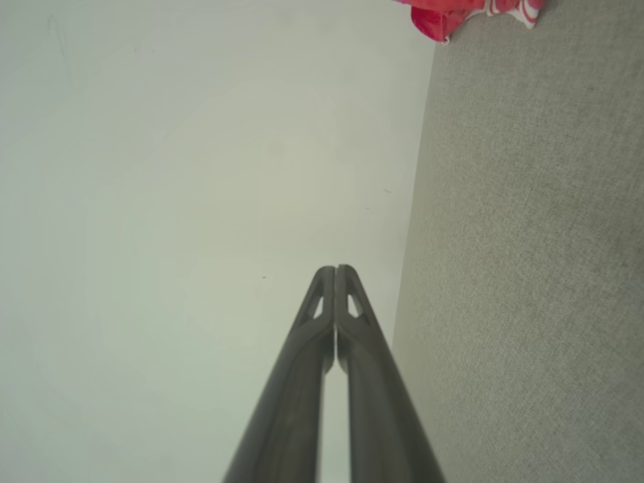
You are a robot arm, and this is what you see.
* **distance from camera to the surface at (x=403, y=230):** 614 mm
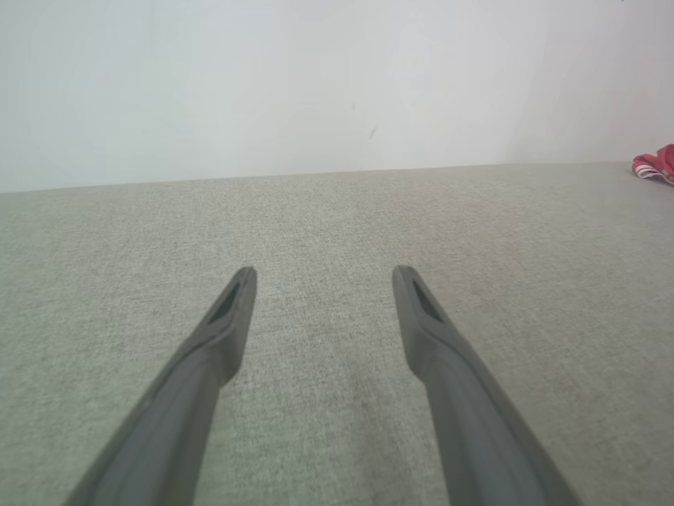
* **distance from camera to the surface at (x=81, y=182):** 404 mm
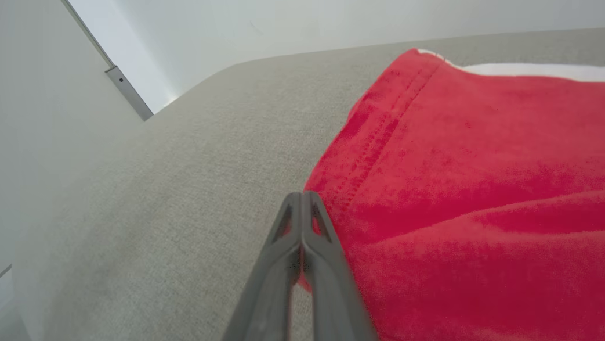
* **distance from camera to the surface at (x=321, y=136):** 228 mm
